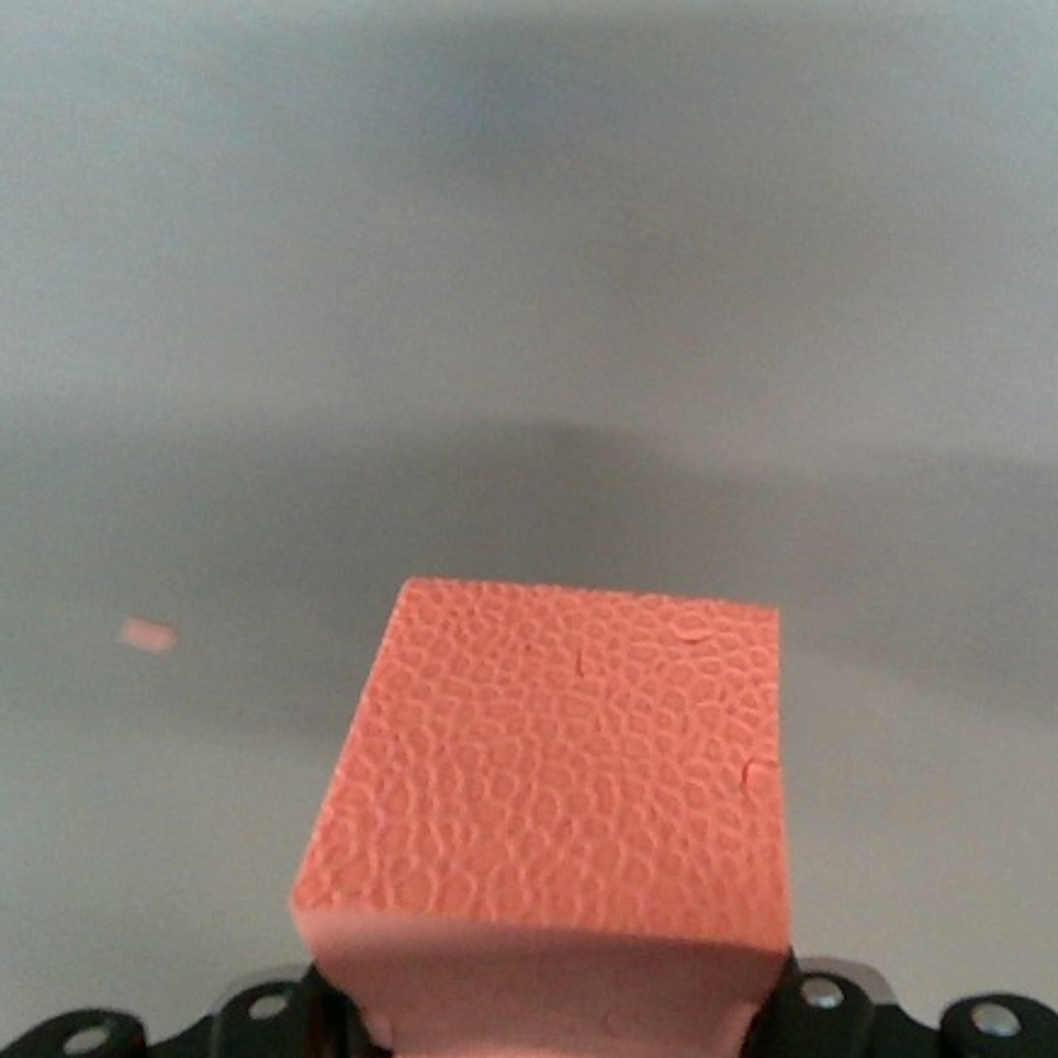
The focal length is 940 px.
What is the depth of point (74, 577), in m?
0.337
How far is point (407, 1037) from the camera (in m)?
0.123
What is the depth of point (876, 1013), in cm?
11.1
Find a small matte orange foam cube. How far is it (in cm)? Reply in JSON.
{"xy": [543, 893], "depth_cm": 10.8}
